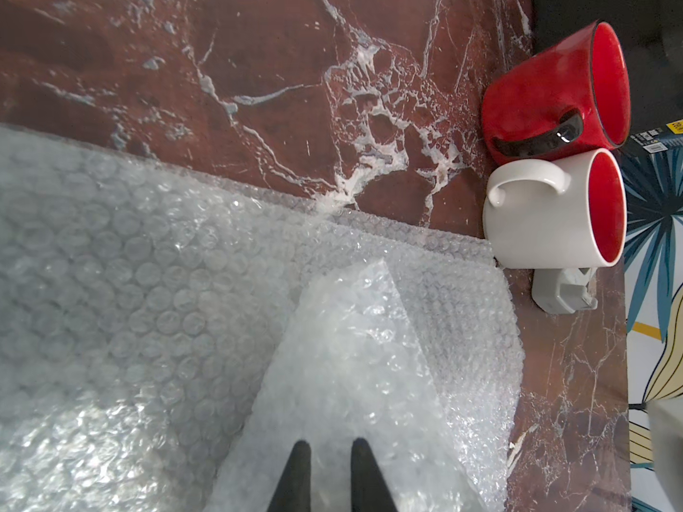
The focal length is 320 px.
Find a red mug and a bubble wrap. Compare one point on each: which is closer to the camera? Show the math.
Red mug: at (557, 106), depth ≈ 23.9 cm
Bubble wrap: at (85, 284), depth ≈ 13.3 cm
Comparison: 13.3 < 23.9
Closer: bubble wrap
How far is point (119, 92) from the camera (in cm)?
14.2
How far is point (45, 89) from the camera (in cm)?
12.8
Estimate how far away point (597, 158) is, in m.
0.252
